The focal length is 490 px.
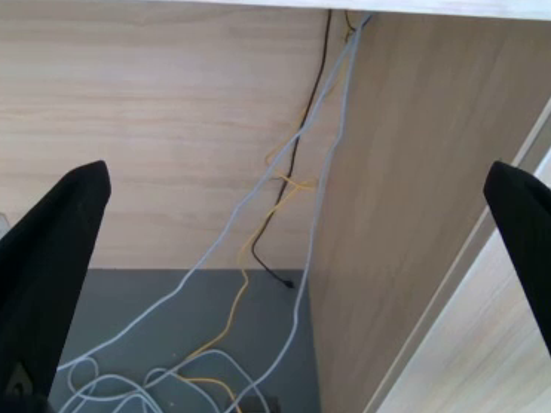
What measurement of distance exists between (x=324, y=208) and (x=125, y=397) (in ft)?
1.816

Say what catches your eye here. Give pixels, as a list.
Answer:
- cables [193,366]

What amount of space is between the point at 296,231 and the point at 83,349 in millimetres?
524

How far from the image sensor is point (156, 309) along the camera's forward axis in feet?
3.659

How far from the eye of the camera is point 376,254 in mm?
694

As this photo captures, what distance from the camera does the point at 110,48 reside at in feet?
2.499

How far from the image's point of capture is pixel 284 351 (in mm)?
1073

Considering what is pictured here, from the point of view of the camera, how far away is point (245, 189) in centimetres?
100.1

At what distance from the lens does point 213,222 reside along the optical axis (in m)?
1.074

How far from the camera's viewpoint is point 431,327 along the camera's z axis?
53.6cm

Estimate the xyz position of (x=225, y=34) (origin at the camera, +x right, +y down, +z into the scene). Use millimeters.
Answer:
(-78, -263, 753)

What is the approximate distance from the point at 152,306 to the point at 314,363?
0.383 metres

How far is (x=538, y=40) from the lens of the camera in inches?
13.66

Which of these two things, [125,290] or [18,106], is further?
[125,290]

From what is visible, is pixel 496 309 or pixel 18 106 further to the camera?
pixel 18 106

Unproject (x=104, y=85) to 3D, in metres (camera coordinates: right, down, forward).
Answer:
(-0.285, -0.200, 0.809)

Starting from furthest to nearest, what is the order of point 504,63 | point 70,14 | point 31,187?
point 31,187
point 70,14
point 504,63

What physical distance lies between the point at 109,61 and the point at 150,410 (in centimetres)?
67.2
